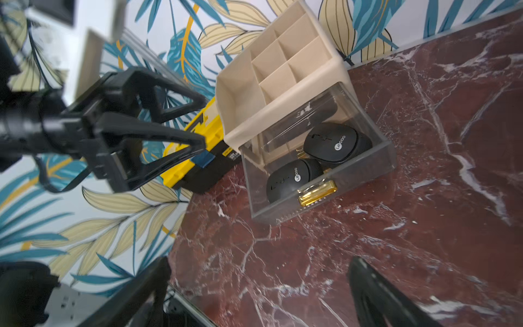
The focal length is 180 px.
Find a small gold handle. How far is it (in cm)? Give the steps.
Pixel: (327, 187)
Endpoints: (299, 202), (335, 184)
Size in the image = √((335 − 299)² + (202 − 184)²) = 40 px
Physical size ≈ 4.8 cm
Depth = focal length × physical size ÷ size in the image = 180 × 4.8 ÷ 40 = 21.6 cm
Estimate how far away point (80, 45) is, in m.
0.140
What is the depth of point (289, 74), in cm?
29.1
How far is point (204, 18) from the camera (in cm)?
59.0
